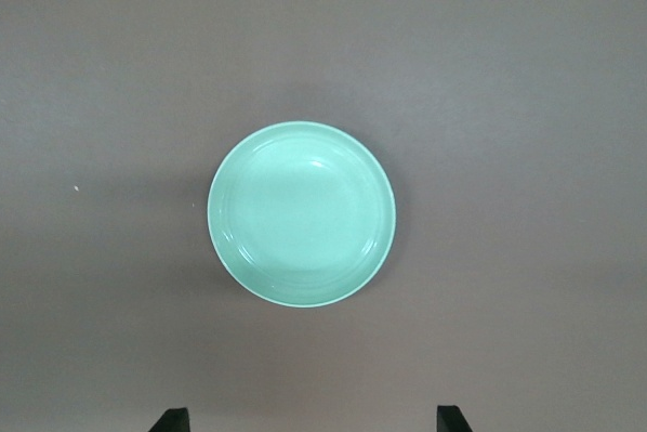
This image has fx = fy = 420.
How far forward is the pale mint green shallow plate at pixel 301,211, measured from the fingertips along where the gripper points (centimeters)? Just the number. 31.0
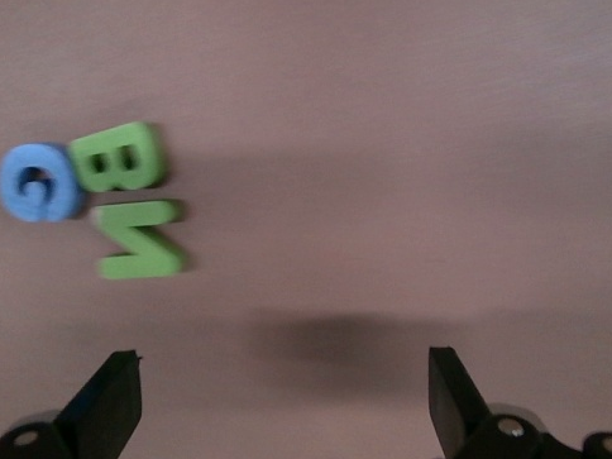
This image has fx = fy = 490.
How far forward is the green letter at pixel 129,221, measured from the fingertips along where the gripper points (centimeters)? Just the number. 2.5
